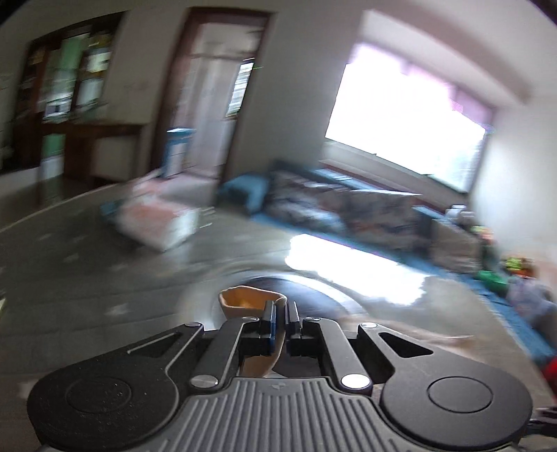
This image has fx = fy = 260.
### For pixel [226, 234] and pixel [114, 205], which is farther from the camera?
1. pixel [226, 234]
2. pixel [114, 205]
1

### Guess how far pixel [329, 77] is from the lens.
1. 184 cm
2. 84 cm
1

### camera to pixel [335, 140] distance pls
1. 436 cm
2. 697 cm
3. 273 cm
3

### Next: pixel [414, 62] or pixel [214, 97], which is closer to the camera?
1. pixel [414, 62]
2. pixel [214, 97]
1

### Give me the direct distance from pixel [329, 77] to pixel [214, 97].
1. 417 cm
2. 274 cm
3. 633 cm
2

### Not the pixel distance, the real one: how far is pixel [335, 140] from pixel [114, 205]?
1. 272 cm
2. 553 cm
1

